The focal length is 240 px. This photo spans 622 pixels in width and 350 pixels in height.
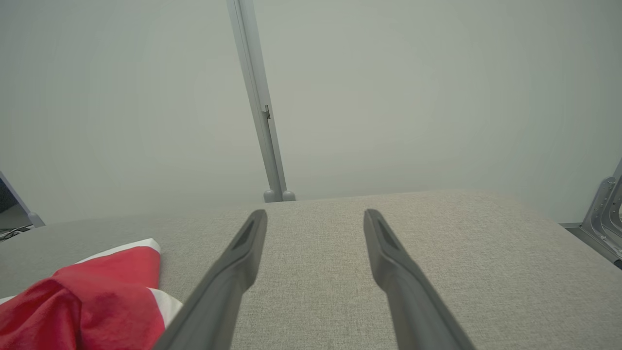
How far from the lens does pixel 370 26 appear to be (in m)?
0.551

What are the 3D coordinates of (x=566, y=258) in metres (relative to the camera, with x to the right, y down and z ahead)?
(0.300, 0.077, 0.267)

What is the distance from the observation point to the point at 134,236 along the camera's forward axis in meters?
0.401

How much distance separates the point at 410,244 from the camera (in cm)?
31.1

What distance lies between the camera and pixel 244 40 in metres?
0.597

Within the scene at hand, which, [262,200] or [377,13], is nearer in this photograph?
[377,13]

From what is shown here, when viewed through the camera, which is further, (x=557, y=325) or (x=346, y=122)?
(x=346, y=122)

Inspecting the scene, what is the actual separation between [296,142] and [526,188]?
708 millimetres

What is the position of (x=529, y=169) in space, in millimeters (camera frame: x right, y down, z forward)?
(636, -69, 675)

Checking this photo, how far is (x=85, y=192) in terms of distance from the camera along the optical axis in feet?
2.729

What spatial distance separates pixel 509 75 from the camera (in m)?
0.570

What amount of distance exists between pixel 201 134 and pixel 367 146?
49.1 cm

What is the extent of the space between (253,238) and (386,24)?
0.644m

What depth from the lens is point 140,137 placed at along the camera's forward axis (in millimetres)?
726

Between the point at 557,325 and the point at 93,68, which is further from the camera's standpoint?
the point at 93,68

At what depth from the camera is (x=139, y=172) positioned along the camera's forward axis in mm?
782

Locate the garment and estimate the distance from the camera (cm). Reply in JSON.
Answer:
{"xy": [97, 296], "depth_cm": 18.9}

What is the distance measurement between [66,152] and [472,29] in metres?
1.224
